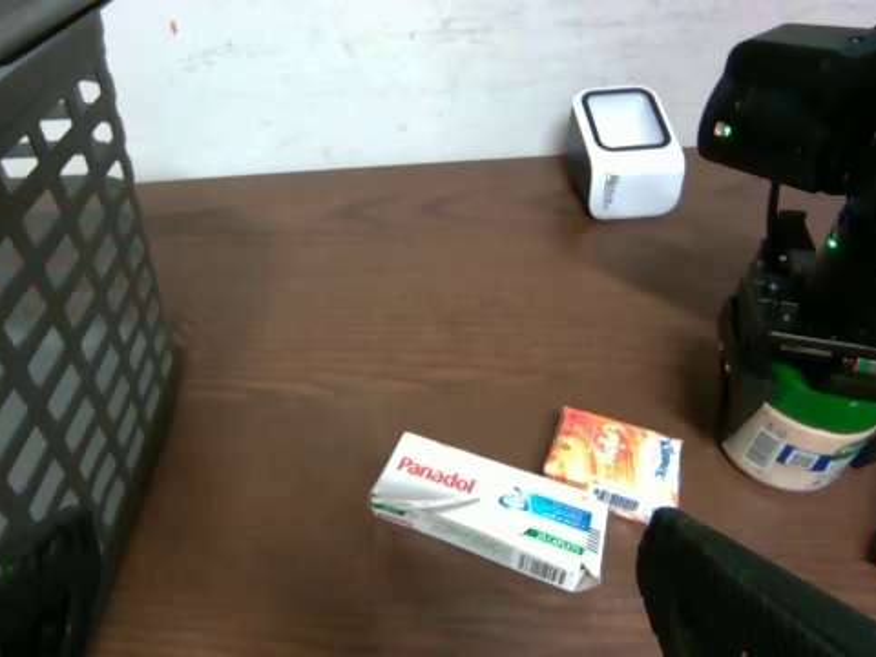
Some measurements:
Would the white cardboard Panadol box at pixel column 506, row 513 go between two walls 8.9 cm apart?
Yes
In the real world, how long is the white cardboard Panadol box at pixel column 506, row 513? Use a full sentence.
In the real world, the longest dimension of the white cardboard Panadol box at pixel column 506, row 513 is about 12.6 cm.
Which one is closer up, the rounded labelled container at pixel column 794, row 446 or the white cube scanner at pixel column 625, row 154? Use a full sentence.
Depth-wise, of the rounded labelled container at pixel column 794, row 446 and the white cube scanner at pixel column 625, row 154, the nearer is the rounded labelled container.
